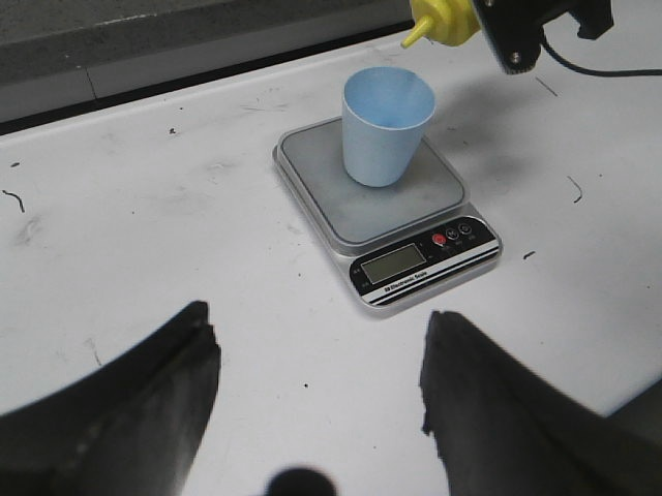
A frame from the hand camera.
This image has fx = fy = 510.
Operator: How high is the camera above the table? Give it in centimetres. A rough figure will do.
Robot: ~38 centimetres
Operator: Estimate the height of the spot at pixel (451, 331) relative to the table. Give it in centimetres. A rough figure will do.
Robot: ~29 centimetres
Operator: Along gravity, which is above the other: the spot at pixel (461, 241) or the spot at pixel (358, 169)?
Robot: the spot at pixel (358, 169)
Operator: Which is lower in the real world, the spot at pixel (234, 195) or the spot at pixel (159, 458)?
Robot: the spot at pixel (234, 195)
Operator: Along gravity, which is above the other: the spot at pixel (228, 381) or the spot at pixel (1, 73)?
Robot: the spot at pixel (1, 73)
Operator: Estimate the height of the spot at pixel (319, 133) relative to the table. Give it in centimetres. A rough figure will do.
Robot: ~4 centimetres
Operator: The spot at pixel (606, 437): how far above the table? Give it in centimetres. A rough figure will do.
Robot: ~31 centimetres
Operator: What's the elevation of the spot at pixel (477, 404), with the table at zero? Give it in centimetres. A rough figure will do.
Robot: ~29 centimetres
